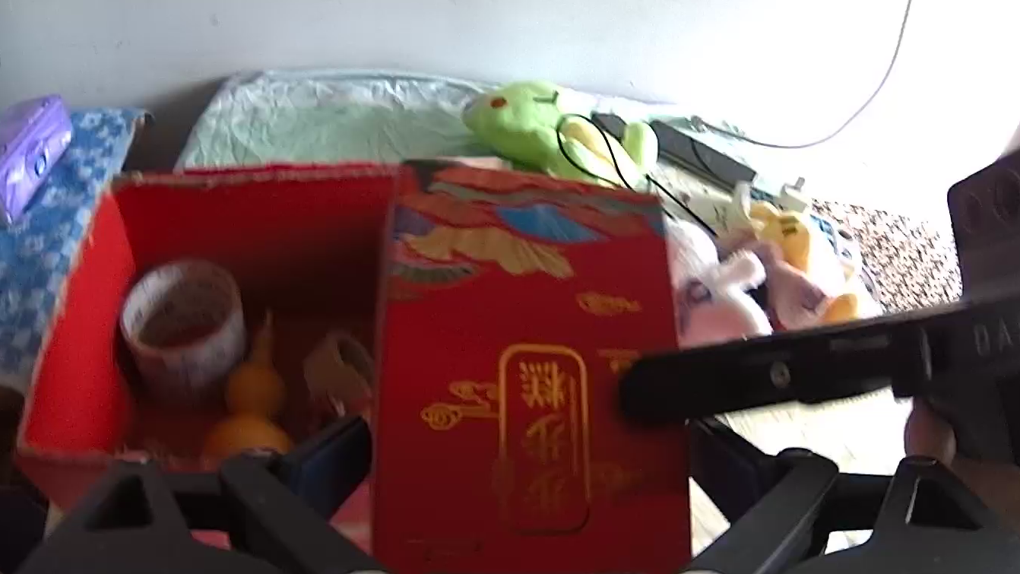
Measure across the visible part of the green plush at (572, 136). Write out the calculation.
Actual span ≈ 20.8 cm
Opposite edges: (473, 101), (651, 165)
Apparent span = √((651 − 473)² + (165 − 101)²) = 189 px
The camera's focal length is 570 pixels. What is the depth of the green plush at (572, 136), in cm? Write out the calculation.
Distance = focal length × actual span / apparent span = 570 × 20.8 / 189 = 62.7 cm
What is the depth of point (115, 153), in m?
0.517
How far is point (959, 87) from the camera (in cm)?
91.1
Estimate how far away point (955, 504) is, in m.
0.070
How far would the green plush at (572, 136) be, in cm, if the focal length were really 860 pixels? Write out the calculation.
Distance = focal length × actual span / apparent span = 860 × 20.8 / 189 = 94.6 cm
